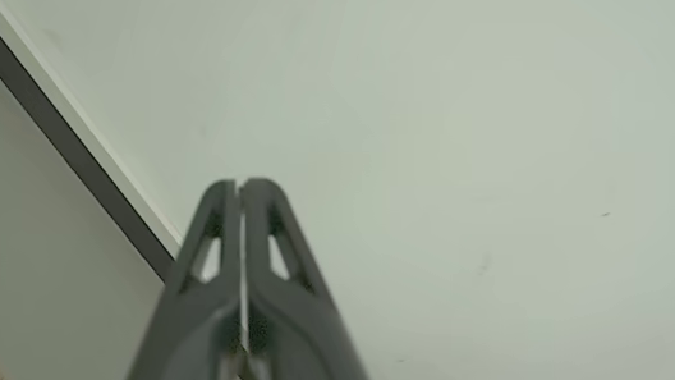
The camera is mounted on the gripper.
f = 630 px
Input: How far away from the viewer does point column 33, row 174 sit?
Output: The depth is 738 millimeters.
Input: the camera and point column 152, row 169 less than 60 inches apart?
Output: yes
